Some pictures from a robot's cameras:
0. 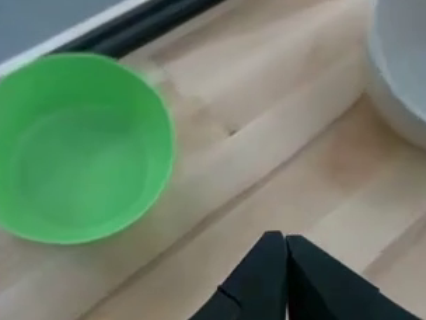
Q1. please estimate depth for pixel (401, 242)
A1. ~321 mm

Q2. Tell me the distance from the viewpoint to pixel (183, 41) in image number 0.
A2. ~360 mm

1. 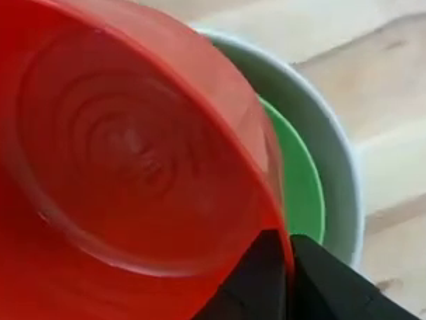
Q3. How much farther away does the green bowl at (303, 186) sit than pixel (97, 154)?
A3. ~45 mm

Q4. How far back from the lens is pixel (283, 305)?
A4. ~71 mm

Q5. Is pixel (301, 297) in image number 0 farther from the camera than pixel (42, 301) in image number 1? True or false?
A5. False

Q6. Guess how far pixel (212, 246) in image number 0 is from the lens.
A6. ~305 mm

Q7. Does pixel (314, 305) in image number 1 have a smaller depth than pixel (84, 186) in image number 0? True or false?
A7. True

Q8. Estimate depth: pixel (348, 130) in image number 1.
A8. ~253 mm

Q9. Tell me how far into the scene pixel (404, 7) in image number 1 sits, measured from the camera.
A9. ~245 mm

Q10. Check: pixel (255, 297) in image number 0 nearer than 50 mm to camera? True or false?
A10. False

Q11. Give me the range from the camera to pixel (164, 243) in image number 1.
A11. ~141 mm

